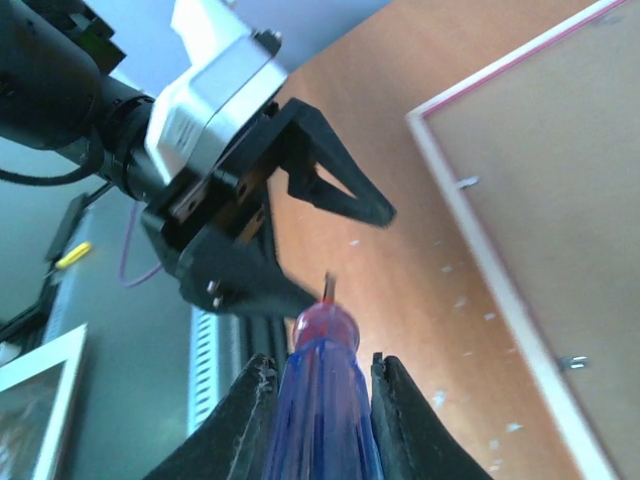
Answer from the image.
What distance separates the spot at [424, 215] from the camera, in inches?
Somewhere near 15.3 in.
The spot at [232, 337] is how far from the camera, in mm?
Roughly 444 mm.
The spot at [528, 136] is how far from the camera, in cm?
It's about 36.2 cm away.
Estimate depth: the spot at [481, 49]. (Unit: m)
Roughly 0.461 m.
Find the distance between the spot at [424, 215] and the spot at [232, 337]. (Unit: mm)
The distance is about 248 mm.
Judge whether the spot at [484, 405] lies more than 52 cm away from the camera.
no
